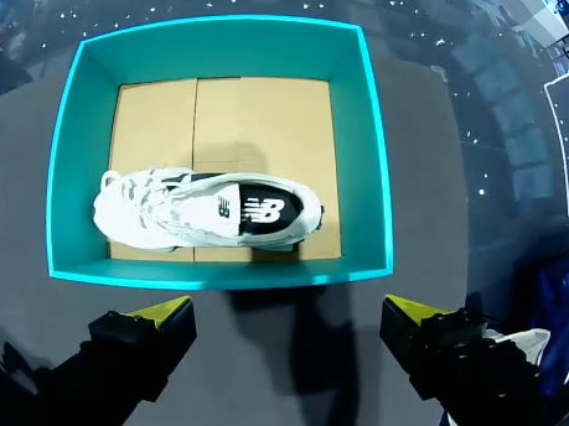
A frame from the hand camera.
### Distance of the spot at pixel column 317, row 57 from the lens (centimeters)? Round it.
32 cm

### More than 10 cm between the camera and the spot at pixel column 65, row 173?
Yes

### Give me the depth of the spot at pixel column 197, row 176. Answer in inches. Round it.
11 in

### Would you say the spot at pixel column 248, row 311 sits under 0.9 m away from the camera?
Yes

